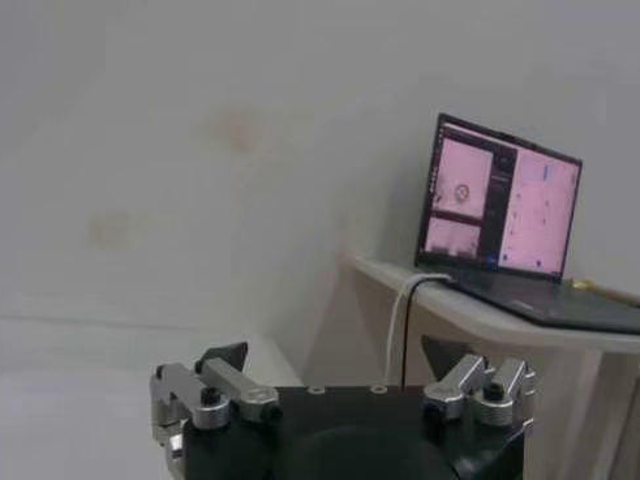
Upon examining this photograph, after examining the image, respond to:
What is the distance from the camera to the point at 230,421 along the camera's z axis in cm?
14.4

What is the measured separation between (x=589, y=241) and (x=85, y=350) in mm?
1066

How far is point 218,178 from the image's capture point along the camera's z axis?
68.9cm

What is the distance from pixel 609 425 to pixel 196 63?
38.68 inches

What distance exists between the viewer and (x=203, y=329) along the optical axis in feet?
2.316

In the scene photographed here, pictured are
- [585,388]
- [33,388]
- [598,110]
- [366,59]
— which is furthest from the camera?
[585,388]

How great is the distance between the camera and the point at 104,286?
643mm

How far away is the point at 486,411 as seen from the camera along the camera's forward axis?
0.150 meters

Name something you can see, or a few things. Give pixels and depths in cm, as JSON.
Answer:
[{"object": "laptop", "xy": [503, 214], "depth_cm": 81.3}]

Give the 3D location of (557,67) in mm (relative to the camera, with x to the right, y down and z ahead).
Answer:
(504, -366, 914)

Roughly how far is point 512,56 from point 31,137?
0.866 m

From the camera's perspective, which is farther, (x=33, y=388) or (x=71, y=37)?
(x=71, y=37)

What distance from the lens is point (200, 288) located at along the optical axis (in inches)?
27.53

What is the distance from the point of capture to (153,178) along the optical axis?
0.652 meters

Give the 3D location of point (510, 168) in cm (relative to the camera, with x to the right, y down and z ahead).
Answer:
(36.0, -13.4, 81.4)

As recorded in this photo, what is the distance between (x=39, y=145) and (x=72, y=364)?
0.307 meters

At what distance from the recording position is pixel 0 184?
0.579 meters

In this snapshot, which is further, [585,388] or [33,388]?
[585,388]
